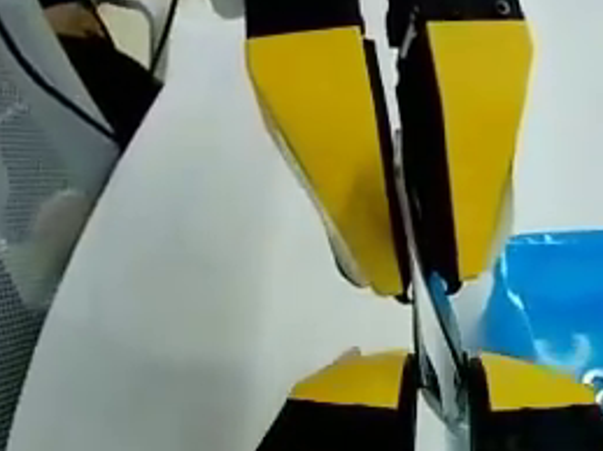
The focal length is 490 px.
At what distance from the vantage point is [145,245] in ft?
0.970

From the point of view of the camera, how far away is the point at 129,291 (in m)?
0.272

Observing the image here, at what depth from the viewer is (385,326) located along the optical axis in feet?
0.820

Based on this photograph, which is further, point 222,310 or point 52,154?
point 52,154

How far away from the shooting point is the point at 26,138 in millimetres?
295

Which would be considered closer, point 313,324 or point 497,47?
point 497,47

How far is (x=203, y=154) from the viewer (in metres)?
0.352

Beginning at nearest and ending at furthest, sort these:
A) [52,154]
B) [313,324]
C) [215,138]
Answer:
[313,324]
[52,154]
[215,138]

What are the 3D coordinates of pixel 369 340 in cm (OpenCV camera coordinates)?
(3.2, 5.9, 24.5)

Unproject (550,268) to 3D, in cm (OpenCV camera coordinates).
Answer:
(12.2, 2.5, 22.3)

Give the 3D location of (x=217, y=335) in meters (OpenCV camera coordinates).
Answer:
(-0.046, 0.058, 0.252)

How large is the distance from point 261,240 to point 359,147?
0.219m

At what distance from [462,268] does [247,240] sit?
8.80 inches

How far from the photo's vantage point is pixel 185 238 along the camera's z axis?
298 mm

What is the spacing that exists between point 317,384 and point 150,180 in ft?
0.887

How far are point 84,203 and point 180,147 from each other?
84 mm

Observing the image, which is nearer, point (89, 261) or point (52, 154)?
point (89, 261)

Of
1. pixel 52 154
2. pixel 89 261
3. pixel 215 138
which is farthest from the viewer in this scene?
pixel 215 138

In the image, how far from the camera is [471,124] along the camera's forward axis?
0.257ft

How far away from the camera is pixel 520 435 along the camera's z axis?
0.243 ft

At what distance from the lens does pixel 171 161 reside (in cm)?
34.8

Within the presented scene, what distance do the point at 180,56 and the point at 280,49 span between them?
414mm

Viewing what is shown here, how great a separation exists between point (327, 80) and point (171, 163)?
0.934ft
